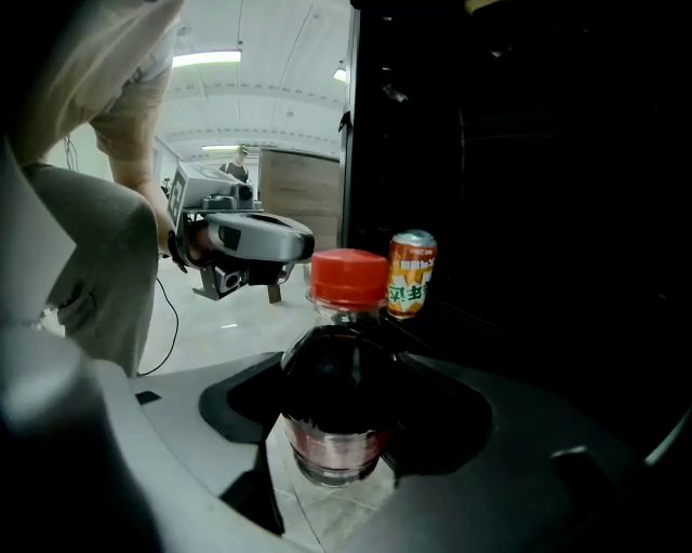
For my depth test, please say which of point (197, 265) and the soda bottle at (340, 394) is the farther object. Point (197, 265)
For my depth test, please say which of point (255, 305) and the red cap at (349, 279) is the farther object. Point (255, 305)
For my depth test, please say which of point (252, 233) and point (225, 336) is the farther object. Point (225, 336)
For my depth test, please say which of point (234, 217) and point (355, 292) is the farther object. Point (234, 217)
